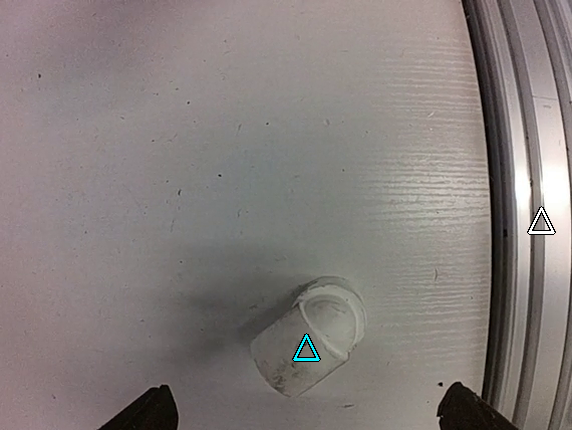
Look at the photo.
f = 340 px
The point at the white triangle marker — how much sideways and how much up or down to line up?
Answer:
Roughly 5.1 inches right and 1.0 inches up.
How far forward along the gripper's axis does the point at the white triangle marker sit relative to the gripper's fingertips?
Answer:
Around 3.5 inches forward.
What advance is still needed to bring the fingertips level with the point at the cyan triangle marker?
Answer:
Approx. 1.5 inches.
